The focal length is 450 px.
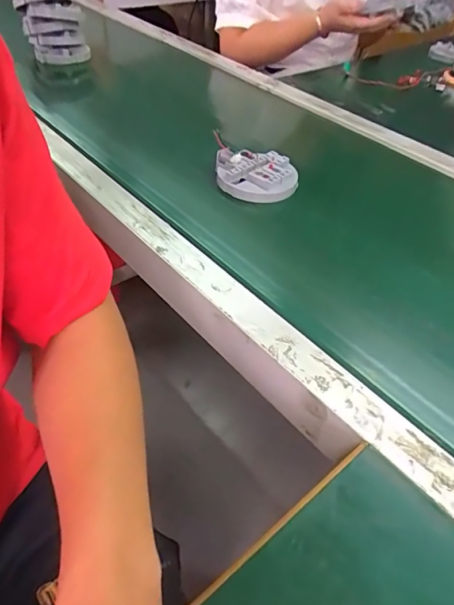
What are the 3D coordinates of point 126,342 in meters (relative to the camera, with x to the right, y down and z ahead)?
(-0.078, 0.031, 0.346)

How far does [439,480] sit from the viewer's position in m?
0.312

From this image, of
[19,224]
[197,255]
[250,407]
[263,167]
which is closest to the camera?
[19,224]

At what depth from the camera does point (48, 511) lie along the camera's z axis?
0.411 metres

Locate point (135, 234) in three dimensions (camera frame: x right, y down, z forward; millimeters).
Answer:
(-100, -75, 495)

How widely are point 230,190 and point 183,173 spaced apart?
732 millimetres

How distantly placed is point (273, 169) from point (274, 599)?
18.66 inches

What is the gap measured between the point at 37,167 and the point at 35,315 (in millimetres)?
97

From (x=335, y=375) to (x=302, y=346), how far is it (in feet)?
0.122

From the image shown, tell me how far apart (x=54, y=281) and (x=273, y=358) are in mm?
187

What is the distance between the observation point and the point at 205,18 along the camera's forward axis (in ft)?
7.216

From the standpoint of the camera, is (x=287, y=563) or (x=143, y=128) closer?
(x=287, y=563)

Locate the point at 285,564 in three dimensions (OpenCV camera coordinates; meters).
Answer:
(0.035, 0.157, 0.268)

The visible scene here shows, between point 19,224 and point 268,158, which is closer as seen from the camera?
point 19,224

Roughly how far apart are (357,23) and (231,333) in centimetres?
88.7

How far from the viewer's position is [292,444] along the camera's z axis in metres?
1.090

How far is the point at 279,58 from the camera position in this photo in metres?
1.142

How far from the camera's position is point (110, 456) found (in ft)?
0.873

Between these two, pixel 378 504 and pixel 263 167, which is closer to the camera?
pixel 378 504

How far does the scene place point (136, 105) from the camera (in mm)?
1297

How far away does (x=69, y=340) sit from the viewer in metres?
0.306

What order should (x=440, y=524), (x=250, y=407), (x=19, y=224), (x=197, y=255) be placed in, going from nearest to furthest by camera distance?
1. (x=19, y=224)
2. (x=440, y=524)
3. (x=197, y=255)
4. (x=250, y=407)

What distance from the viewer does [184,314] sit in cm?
48.3
